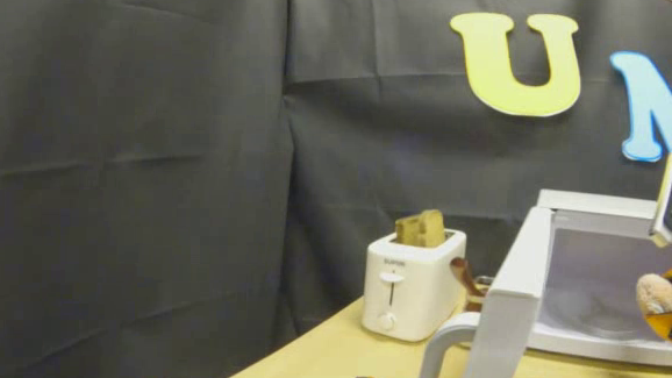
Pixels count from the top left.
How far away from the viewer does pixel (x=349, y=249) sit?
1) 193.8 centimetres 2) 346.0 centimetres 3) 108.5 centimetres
3
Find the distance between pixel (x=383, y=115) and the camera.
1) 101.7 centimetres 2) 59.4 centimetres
1
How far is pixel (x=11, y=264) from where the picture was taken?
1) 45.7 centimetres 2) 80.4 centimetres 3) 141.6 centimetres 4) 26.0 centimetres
1
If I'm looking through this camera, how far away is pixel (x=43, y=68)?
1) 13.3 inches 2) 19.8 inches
2
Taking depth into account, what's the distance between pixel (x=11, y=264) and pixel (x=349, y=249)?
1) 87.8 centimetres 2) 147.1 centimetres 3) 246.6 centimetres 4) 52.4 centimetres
1
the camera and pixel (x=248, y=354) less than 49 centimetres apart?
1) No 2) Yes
1
